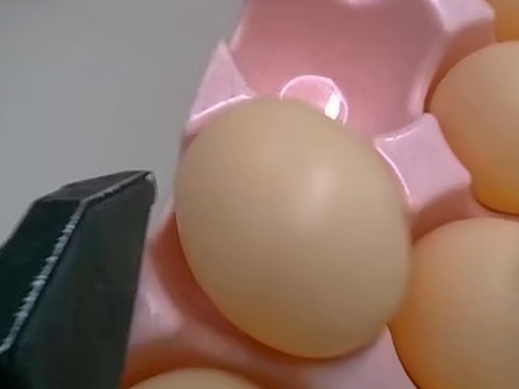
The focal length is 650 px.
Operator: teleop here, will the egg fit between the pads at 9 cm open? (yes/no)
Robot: yes
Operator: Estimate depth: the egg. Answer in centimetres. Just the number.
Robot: 10.1
